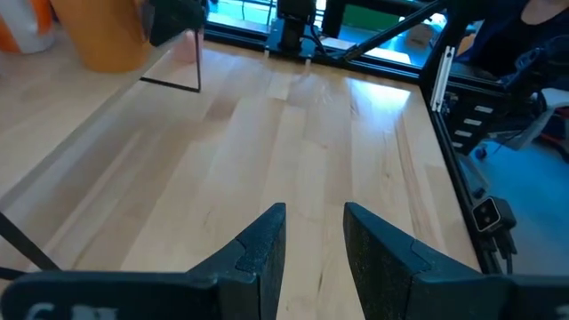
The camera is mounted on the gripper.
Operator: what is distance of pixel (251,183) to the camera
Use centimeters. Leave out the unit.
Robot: 45.5
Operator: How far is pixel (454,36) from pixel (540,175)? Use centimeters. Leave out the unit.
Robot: 204.5
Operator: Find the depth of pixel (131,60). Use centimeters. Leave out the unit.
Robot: 34.1
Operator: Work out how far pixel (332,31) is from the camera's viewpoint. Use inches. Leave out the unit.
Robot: 51.0
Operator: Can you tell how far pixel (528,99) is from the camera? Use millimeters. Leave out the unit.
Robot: 778
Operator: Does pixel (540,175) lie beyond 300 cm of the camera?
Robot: no
